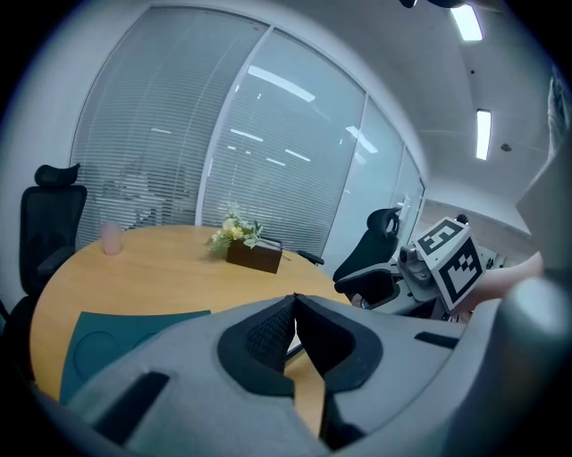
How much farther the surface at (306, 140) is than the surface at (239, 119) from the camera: 22 centimeters.
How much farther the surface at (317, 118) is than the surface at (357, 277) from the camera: 65 centimeters.
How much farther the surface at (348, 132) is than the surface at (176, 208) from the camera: 34 centimeters.
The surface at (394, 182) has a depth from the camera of 159 centimeters.
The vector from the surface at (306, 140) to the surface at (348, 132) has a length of 48 centimeters.
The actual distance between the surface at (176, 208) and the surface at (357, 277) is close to 93 centimeters.
